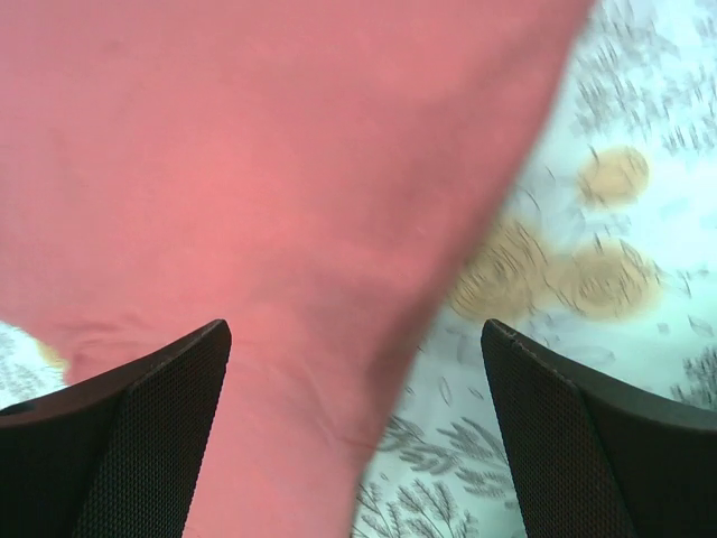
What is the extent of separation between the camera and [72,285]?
0.910 feet

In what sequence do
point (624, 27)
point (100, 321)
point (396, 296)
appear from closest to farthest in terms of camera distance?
1. point (624, 27)
2. point (396, 296)
3. point (100, 321)

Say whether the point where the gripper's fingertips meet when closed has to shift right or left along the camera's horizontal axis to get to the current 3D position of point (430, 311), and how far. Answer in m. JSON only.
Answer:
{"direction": "right", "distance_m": 0.033}

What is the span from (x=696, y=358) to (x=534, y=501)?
9.8 cm

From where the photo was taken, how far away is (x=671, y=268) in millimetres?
155

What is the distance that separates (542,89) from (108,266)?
9.78 inches

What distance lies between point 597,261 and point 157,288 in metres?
0.222

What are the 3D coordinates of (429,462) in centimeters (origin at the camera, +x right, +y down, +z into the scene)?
(3.3, 8.8, 20.6)

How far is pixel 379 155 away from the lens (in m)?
0.187

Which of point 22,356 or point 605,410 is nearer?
point 605,410

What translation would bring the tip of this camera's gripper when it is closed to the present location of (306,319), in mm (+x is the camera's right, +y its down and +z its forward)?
(-24, 3, 67)

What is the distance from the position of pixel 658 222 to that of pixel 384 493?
0.171m

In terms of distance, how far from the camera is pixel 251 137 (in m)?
0.208

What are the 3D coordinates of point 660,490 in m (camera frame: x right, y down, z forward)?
(0.042, 0.030, 0.061)

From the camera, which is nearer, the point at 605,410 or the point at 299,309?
the point at 605,410

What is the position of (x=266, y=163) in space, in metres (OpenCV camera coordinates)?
(-0.044, -0.052, 0.208)

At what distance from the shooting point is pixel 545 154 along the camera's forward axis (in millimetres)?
163

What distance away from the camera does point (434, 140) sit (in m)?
0.177

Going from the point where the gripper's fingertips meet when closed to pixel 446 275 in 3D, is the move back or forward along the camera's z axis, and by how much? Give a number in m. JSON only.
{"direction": "forward", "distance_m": 0.036}

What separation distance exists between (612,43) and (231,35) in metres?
0.158

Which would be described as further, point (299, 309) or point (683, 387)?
point (299, 309)

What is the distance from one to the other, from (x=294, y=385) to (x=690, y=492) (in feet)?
0.618

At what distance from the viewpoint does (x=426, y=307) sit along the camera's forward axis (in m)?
0.192

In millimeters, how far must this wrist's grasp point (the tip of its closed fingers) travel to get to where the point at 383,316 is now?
52

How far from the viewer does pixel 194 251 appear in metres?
0.234

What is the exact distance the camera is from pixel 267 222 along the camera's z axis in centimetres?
21.4

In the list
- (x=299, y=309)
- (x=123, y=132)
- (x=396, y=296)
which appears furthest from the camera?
(x=123, y=132)
